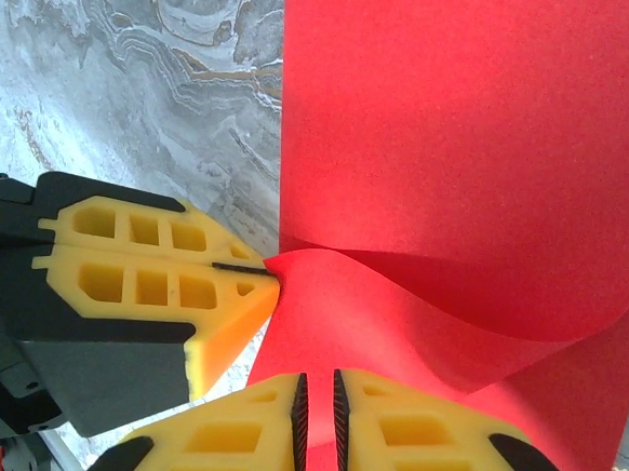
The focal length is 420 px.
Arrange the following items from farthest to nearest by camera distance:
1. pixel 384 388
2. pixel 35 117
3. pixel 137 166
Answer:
pixel 35 117 → pixel 137 166 → pixel 384 388

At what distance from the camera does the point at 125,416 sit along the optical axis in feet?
0.388

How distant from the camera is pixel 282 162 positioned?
0.132m

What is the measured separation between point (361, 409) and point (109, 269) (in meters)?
0.071

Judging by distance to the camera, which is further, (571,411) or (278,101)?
(278,101)

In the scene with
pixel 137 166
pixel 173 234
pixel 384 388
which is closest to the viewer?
pixel 384 388

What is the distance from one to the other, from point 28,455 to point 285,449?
0.368 metres

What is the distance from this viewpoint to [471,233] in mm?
98

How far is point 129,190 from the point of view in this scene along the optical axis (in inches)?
4.87

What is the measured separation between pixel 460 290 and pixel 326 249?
1.62 inches

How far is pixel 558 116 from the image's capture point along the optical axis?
0.085m

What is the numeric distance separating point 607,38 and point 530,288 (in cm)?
5.1

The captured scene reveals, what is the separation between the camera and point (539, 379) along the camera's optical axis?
91mm

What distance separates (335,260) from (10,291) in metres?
0.078

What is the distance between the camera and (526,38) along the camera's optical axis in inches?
3.38

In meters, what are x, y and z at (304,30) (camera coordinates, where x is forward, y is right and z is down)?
(0.119, -0.003, -0.058)

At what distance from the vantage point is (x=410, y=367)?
0.359ft

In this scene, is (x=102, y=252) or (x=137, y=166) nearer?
(x=102, y=252)

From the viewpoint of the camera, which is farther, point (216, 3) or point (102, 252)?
point (216, 3)

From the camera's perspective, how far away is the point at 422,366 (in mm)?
107

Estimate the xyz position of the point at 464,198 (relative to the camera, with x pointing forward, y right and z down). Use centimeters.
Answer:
(9.8, 3.5, -0.9)

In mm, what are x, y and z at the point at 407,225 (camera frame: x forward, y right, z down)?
(108, 24, -3)

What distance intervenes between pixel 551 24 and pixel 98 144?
193 millimetres
